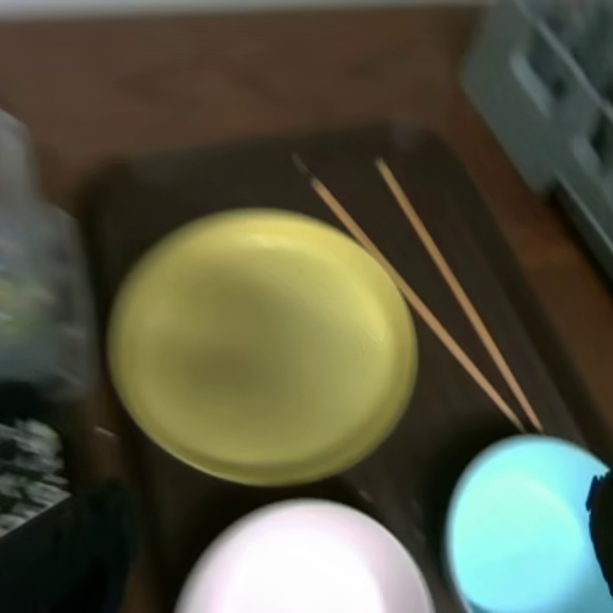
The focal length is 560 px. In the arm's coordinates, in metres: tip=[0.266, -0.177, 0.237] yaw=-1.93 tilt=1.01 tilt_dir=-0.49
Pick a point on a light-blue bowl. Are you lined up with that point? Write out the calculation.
Light-blue bowl: at (523, 569)
Spot straight below the gripper: (264, 588)
Gap right in the image ≈ 0.150 m
Gap up in the image ≈ 0.014 m
Image right, in the arm's axes = (cos(yaw), sin(yaw)) = (cos(-1.93), sin(-1.93)) = (-0.352, -0.936)
Image up, in the arm's axes = (-sin(yaw), cos(yaw)) = (0.936, -0.352)
Move = gap right × image right + gap up × image up = 0.150 × (-0.352, -0.936) + 0.014 × (0.936, -0.352) = (-0.040, -0.145) m
Goal = tip + move = (0.266, -0.177) + (-0.040, -0.145) = (0.226, -0.322) m
Length of the move = √((-0.040)² + (-0.145)²) = 0.150 m
Lined up (within 0.02 m)? 0.150 ≥ 0.02, so no
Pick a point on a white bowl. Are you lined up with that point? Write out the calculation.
White bowl: at (305, 559)
Spot straight below the gripper: (264, 588)
Gap right in the image ≈ 0.020 m
Gap up in the image ≈ 0.014 m
Image right, in the arm's axes = (cos(yaw), sin(yaw)) = (cos(-1.93), sin(-1.93)) = (-0.352, -0.936)
Image up, in the arm's axes = (-sin(yaw), cos(yaw)) = (0.936, -0.352)
Move = gap right × image right + gap up × image up = 0.020 × (-0.352, -0.936) + 0.014 × (0.936, -0.352) = (0.006, -0.024) m
Goal = tip + move = (0.266, -0.177) + (0.006, -0.024) = (0.272, -0.201) m
Length of the move = √(0.006² + (-0.024)²) = 0.025 m
Lined up (within 0.02 m)? 0.025 ≥ 0.02, so no
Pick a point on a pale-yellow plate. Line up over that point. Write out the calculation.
Pale-yellow plate: at (263, 338)
Spot straight below the gripper: (264, 588)
Gap right in the image ≈ -0.015 m
Gap up in the image ≈ 0.147 m
Image right, in the arm's axes = (cos(yaw), sin(yaw)) = (cos(-1.93), sin(-1.93)) = (-0.352, -0.936)
Image up, in the arm's axes = (-sin(yaw), cos(yaw)) = (0.936, -0.352)
Move = gap right × image right + gap up × image up = -0.015 × (-0.352, -0.936) + 0.147 × (0.936, -0.352) = (0.143, -0.038) m
Goal = tip + move = (0.266, -0.177) + (0.143, -0.038) = (0.409, -0.215) m
Length of the move = √(0.143² + (-0.038)²) = 0.148 m
Lined up to begin with (within 0.02 m)? 0.148 ≥ 0.02, so no
